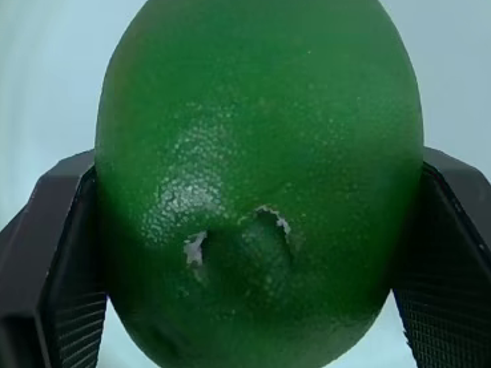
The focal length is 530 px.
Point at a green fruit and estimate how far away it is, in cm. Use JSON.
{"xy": [260, 148], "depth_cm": 6.7}
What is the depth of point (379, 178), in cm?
7.1
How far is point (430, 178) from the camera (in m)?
0.077
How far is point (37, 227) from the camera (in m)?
0.068
